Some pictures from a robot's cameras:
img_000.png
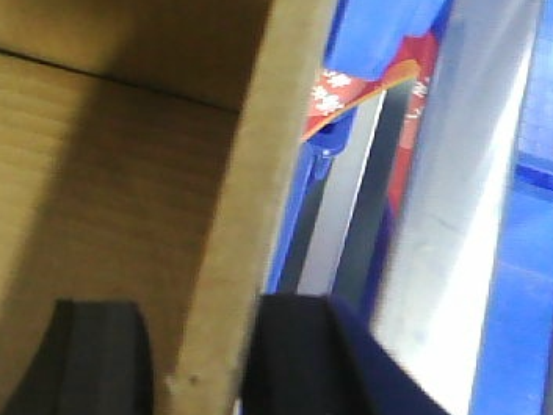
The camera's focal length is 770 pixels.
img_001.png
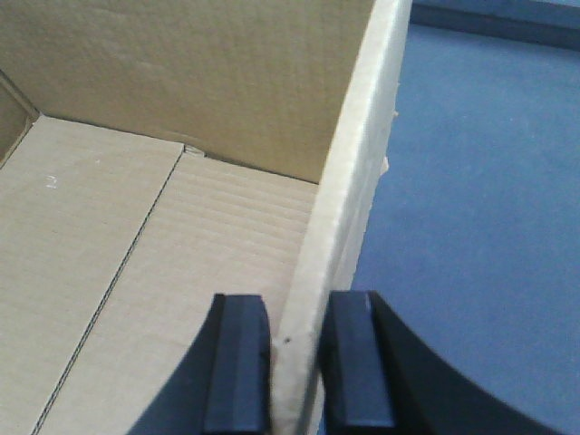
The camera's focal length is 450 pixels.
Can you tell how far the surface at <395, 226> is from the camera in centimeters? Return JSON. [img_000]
{"value_cm": 30.8}
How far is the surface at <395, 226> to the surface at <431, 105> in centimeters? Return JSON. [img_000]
{"value_cm": 5.8}
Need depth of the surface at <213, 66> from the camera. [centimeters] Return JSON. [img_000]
{"value_cm": 28.1}
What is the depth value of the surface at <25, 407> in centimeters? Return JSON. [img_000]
{"value_cm": 8.5}
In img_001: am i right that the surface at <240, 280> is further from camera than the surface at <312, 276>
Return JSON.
{"value": true}
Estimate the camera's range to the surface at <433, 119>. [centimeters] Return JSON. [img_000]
{"value_cm": 32.6}
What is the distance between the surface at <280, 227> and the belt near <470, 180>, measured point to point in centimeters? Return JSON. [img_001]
{"value_cm": 37.7}
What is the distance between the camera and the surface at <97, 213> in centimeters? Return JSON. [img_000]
{"value_cm": 27.7}
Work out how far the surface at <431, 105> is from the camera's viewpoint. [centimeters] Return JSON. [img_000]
{"value_cm": 33.1}
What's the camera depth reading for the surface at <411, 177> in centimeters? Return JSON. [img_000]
{"value_cm": 31.5}
